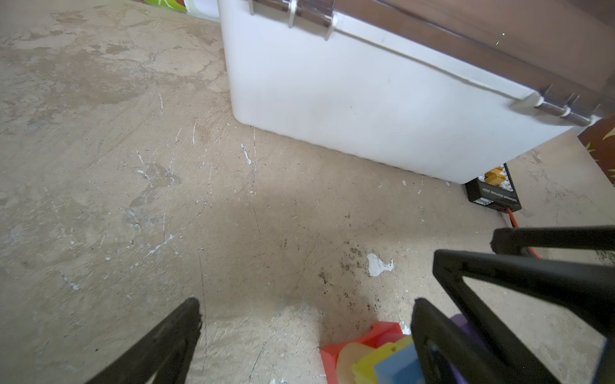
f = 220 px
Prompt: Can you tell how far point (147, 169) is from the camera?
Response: Close to 7.9 inches.

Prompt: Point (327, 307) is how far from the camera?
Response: It's about 7.5 inches away.

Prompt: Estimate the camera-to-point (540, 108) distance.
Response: The depth is 6.4 inches.

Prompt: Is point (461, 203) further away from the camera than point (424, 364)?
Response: yep

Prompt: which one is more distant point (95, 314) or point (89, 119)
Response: Point (89, 119) sits farther back.

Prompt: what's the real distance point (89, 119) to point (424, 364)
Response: About 12.1 inches apart.

